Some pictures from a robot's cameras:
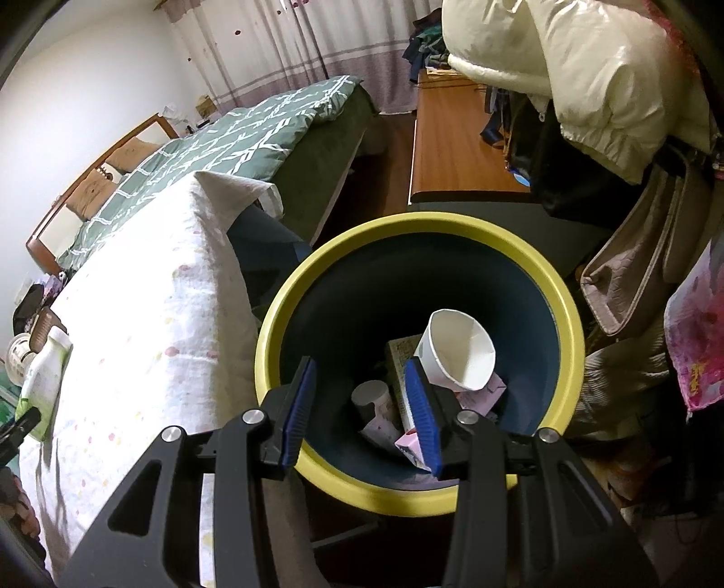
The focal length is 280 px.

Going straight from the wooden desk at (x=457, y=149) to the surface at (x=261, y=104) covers 72.1 in.
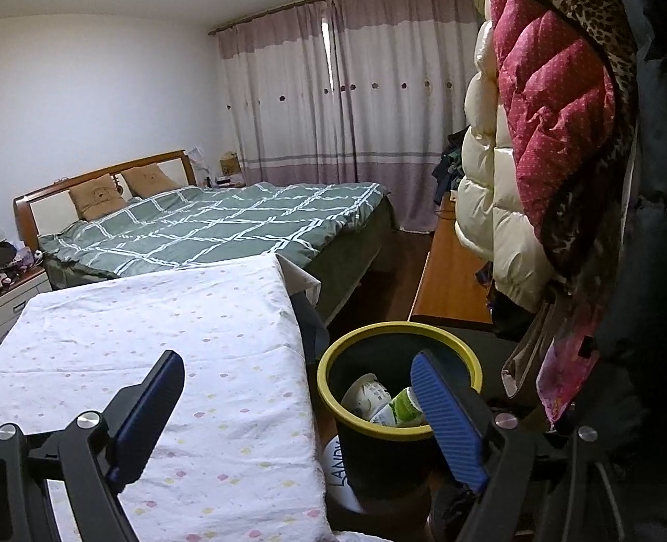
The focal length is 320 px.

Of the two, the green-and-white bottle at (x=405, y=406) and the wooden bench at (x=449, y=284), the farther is the wooden bench.
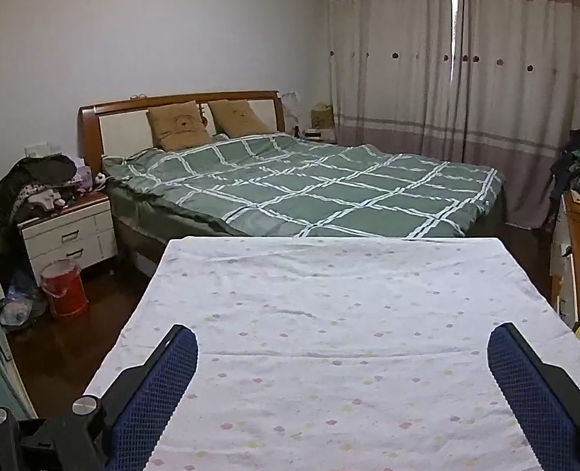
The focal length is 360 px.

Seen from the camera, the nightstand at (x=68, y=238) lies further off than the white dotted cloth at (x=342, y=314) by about 50.9 in.
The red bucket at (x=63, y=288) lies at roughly 62.9 in from the camera.
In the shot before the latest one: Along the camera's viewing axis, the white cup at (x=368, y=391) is 19.7 in out.
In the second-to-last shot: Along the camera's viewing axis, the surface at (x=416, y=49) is 96.4 in out.
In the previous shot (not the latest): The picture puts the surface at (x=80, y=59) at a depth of 66.8 in.
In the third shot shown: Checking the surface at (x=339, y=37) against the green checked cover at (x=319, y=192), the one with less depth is the green checked cover at (x=319, y=192).
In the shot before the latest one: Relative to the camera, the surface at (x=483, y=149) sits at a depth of 17.5 in.
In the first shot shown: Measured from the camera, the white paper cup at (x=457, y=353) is 10.1 in away.
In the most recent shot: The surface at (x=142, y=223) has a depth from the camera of 69.9 in.
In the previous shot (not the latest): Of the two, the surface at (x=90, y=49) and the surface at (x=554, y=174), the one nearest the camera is the surface at (x=554, y=174).
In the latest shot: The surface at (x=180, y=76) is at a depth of 99.8 in.
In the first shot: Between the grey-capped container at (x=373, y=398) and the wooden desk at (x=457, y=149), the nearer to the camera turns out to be the grey-capped container.
